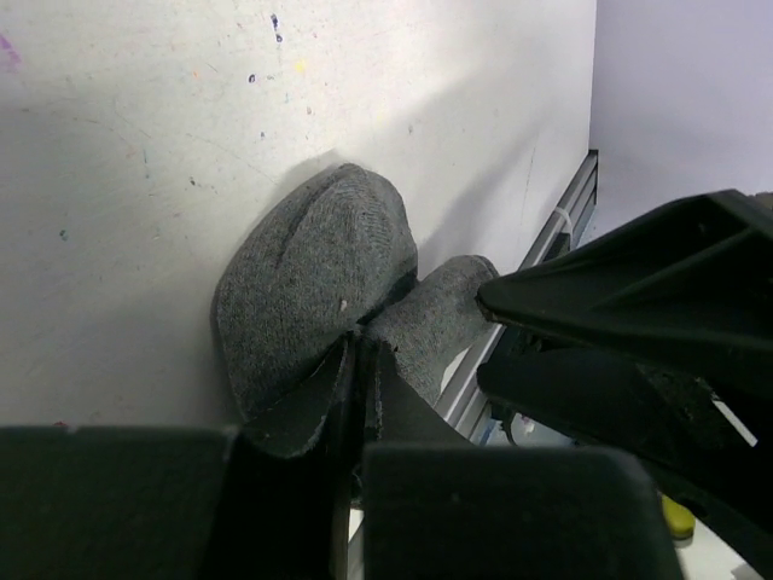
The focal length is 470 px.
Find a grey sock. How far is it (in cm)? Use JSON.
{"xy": [329, 256], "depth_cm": 12.5}
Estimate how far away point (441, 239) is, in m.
0.225
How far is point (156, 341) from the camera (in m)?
0.104
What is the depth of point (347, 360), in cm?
11.9
